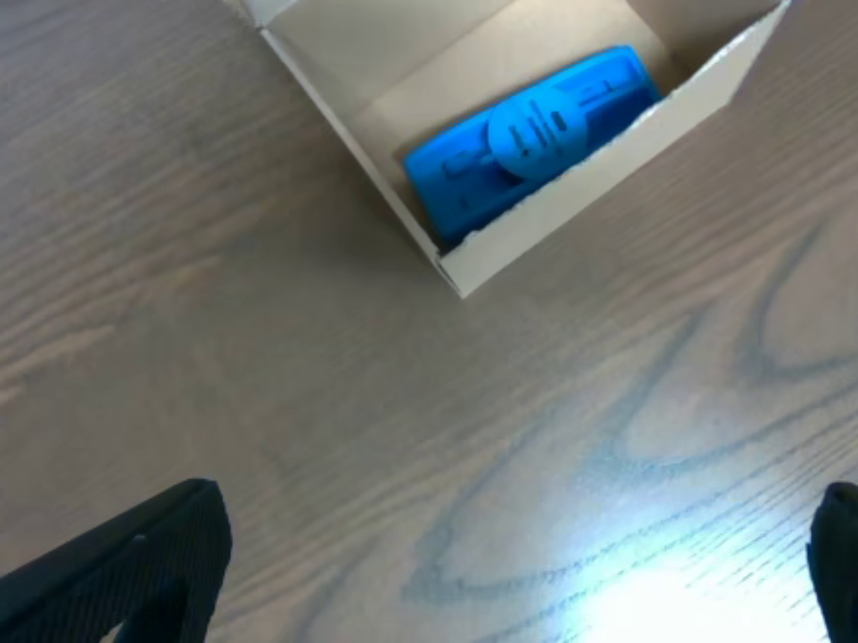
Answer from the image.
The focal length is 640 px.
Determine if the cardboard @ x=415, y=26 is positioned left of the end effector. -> Yes
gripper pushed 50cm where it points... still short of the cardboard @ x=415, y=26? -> No
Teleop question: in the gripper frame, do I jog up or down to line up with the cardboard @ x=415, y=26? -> Up
